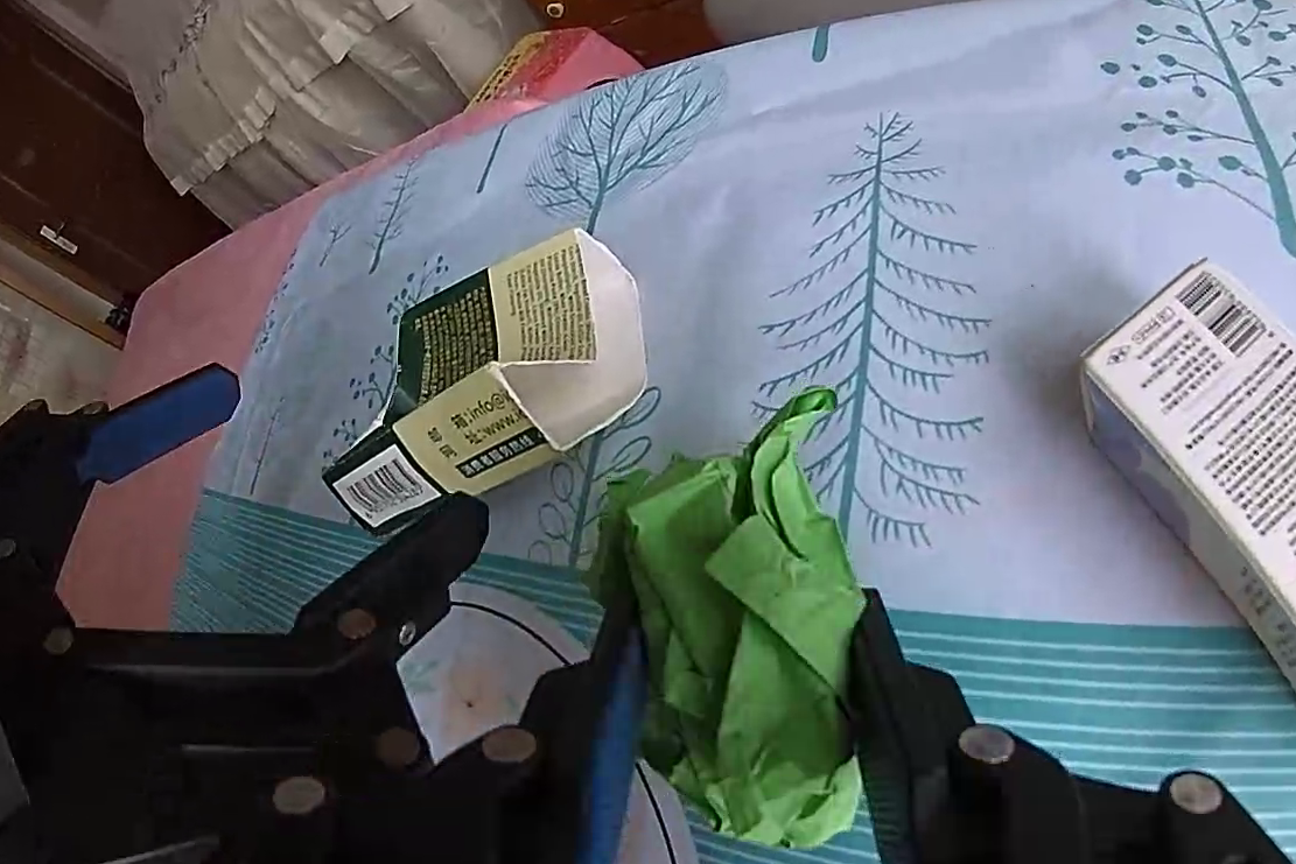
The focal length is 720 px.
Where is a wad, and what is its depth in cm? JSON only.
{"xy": [743, 624], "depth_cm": 9.8}
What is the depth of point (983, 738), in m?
0.078
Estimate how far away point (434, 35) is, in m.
1.124
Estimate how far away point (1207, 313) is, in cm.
10.9
